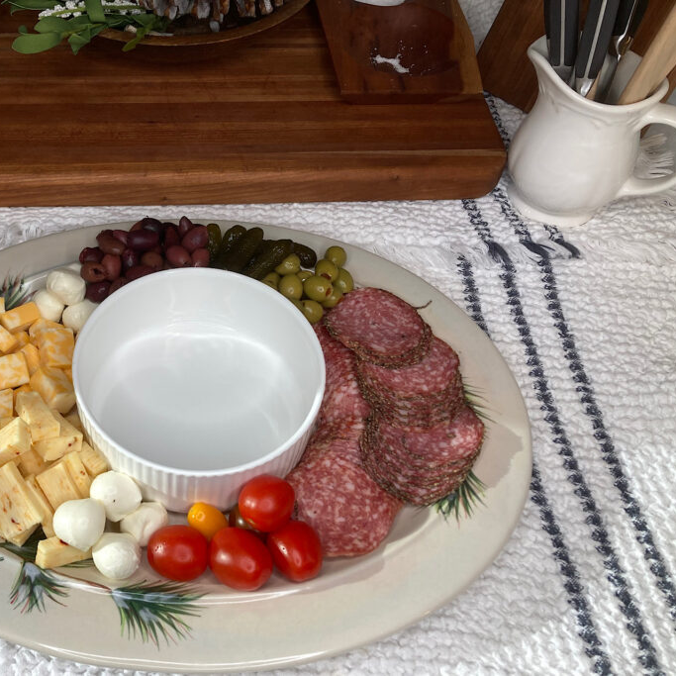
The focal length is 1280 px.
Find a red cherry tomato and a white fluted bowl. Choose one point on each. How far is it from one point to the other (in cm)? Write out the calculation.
Red cherry tomato: at (296, 550), depth ≈ 73.0 cm
White fluted bowl: at (197, 383), depth ≈ 84.3 cm
Offset across the image ≈ 10.6 cm
Depth offset = 84.3 − 73.0 = 11.3 cm
Straight-line distance = √(offset across the image² + depth offset²) = √(10.6² + 11.3²) = 15.5 cm
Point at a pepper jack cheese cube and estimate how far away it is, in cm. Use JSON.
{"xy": [10, 501], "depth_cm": 74.3}
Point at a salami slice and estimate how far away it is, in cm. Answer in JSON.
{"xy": [341, 499], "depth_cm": 75.8}
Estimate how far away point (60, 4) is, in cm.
102.9
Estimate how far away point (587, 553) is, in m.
0.795
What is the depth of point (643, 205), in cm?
100.5
